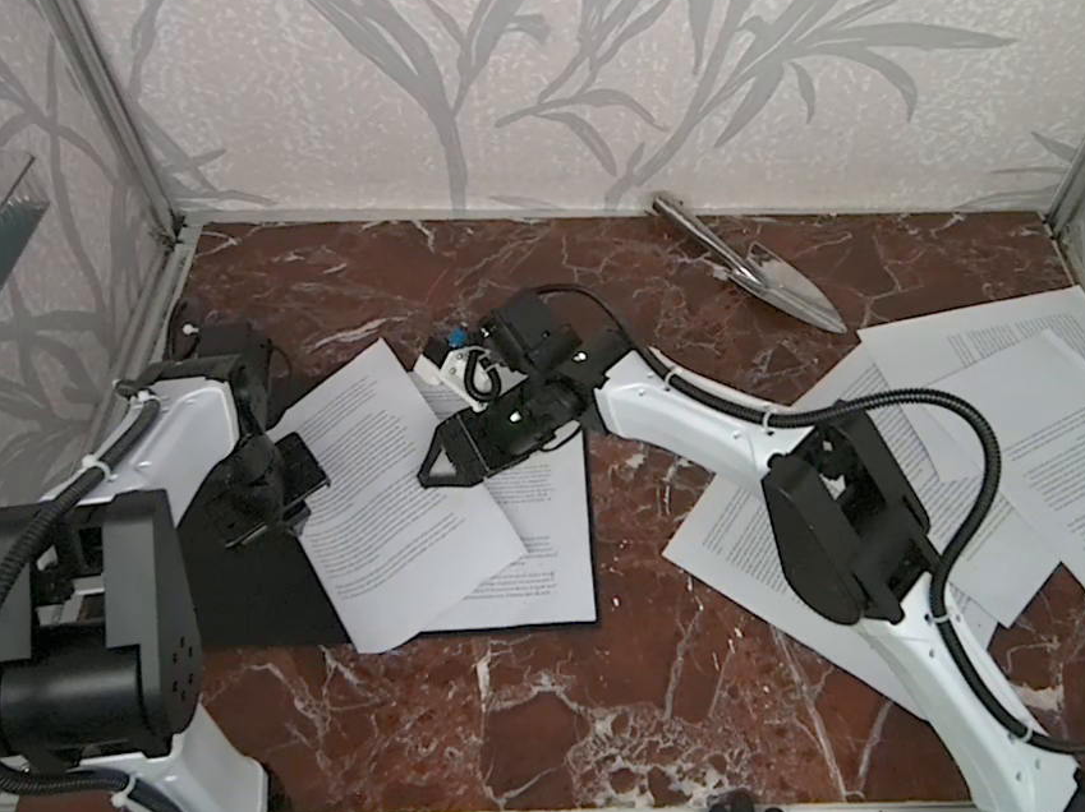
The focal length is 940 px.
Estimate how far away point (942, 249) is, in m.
1.22
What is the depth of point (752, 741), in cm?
83.0
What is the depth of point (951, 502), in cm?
98.5
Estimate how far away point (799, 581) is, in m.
0.65
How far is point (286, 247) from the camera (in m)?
1.21
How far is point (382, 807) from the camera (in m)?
0.80
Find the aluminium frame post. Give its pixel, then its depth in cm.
(162, 215), 123.3 cm
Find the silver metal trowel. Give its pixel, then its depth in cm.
(758, 271), 117.2 cm
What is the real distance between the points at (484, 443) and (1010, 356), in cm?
64.0
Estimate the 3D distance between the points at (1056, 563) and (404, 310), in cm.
75.9
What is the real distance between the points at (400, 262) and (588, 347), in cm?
47.8
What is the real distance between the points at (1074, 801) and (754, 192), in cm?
78.7
